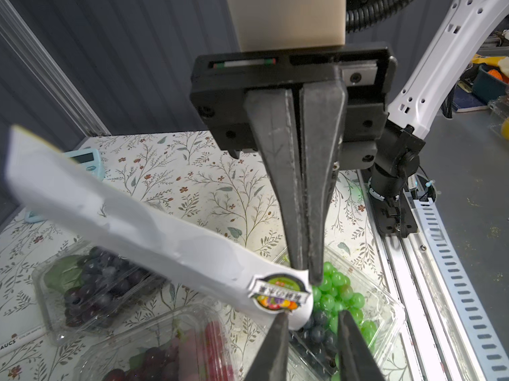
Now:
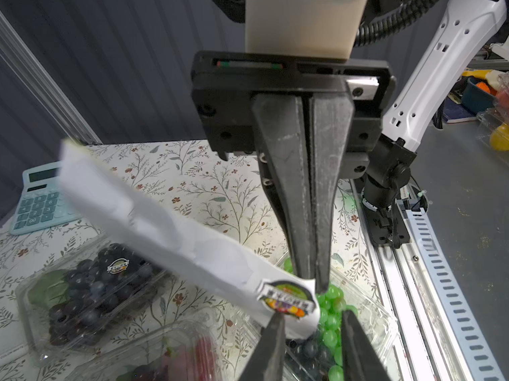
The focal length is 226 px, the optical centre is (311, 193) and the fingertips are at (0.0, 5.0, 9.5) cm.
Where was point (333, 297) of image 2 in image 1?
[340, 284]
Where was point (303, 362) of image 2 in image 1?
[310, 347]
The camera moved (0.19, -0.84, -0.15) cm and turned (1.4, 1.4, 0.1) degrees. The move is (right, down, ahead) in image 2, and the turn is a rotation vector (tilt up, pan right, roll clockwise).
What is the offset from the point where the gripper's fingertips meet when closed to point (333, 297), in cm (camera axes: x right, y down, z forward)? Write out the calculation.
Same point in image 1: (340, 284)
Lens distortion: small
With the camera's turn undone = (340, 284) rotated by (-1.4, -1.4, -0.1) degrees = (335, 290)
Parallax in y = 290 - 297 = -7 px, too small to triangulate
Estimated depth ~ 29.9 cm
Right of the camera ~ 3.0 cm
Down from the camera ~ 12.9 cm
From the fingertips = (right, down, depth) - fingertips = (3.0, 12.9, 29.9) - (0.0, 5.0, 9.5) = (3.0, 7.9, 20.4) cm
Would the fingertips close on that exact spot? no
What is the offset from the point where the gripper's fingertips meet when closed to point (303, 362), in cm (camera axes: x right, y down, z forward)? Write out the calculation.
Same point in image 1: (310, 347)
Lens distortion: small
With the camera's turn undone = (310, 347) rotated by (-1.4, -1.4, -0.1) degrees = (305, 355)
Parallax in y = 355 - 362 = -7 px, too small to triangulate
Estimated depth ~ 26.3 cm
Right of the camera ~ -0.8 cm
Down from the camera ~ 18.5 cm
From the fingertips = (right, down, depth) - fingertips = (-0.8, 18.5, 26.3) - (0.0, 5.0, 9.5) = (-0.8, 13.5, 16.8) cm
Would the fingertips close on that exact spot? no
